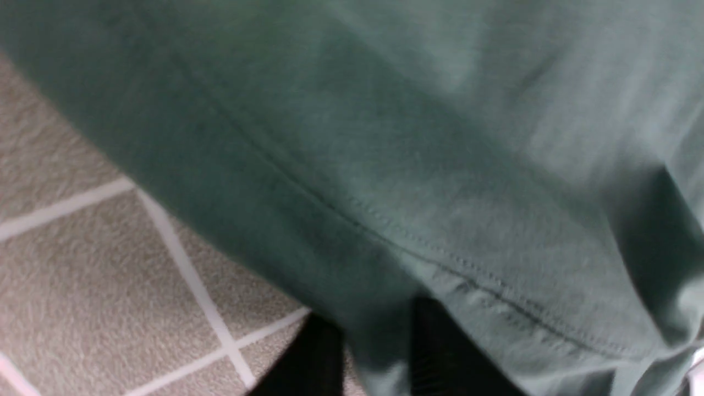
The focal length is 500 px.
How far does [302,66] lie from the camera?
0.288 ft

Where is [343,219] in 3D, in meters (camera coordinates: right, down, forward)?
(-0.004, 0.003, 0.099)

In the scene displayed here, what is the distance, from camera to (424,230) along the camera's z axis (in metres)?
0.108

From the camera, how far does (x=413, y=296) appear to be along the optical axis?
0.365ft

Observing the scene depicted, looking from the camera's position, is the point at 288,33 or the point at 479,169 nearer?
the point at 288,33

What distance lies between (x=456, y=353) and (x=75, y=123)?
0.238 ft

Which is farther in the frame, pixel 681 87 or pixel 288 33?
pixel 681 87

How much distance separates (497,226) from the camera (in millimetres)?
118

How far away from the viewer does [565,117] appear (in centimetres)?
12.4

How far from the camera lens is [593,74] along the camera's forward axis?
0.404ft

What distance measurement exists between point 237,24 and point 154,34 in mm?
13

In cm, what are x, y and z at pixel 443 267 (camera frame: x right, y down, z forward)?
(1.8, 1.3, 11.1)

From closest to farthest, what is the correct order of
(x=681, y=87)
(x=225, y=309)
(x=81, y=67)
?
1. (x=81, y=67)
2. (x=225, y=309)
3. (x=681, y=87)

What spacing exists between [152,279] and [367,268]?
0.138ft

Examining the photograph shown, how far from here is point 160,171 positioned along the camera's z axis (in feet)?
0.279

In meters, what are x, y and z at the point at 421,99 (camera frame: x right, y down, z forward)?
(0.012, -0.022, 0.102)

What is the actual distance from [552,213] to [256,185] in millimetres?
78

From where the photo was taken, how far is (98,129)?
0.256ft

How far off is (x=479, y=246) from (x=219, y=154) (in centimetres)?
6.3

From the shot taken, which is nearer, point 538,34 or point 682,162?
point 538,34

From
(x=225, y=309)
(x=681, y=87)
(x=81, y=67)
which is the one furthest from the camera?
(x=681, y=87)

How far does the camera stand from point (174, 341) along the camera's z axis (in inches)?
4.04
